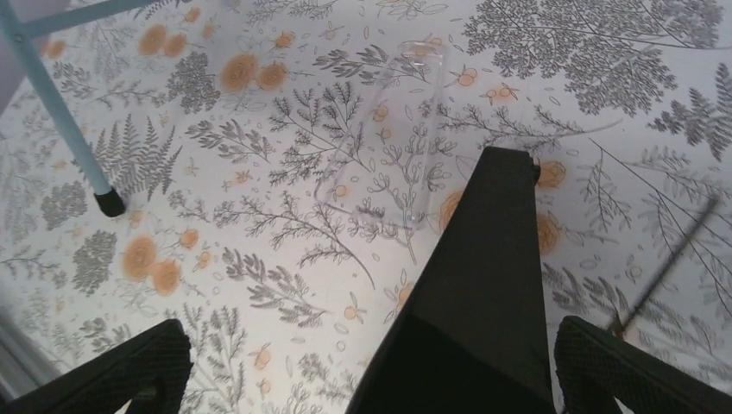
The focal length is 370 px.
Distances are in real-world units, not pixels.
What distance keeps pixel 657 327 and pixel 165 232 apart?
0.366 metres

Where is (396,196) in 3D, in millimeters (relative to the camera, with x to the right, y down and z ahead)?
(21, -10, 266)

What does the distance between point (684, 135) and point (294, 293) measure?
0.268m

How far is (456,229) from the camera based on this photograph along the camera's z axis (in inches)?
7.30

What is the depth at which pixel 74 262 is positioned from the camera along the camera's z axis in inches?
14.26

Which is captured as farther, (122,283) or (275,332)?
(122,283)

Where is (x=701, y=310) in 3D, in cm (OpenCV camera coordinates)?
(17.4, 5.3, 19.2)

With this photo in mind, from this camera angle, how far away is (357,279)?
260 millimetres

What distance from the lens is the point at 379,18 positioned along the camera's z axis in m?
0.315

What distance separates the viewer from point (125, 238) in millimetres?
347

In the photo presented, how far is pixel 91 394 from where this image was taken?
6.4 cm

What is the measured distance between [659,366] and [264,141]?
0.999 ft

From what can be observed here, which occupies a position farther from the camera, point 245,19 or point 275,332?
point 245,19

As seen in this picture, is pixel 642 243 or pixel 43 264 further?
pixel 43 264

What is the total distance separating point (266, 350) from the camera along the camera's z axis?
26.8cm

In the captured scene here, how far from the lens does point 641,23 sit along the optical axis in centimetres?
24.0

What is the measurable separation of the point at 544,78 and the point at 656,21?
75 millimetres
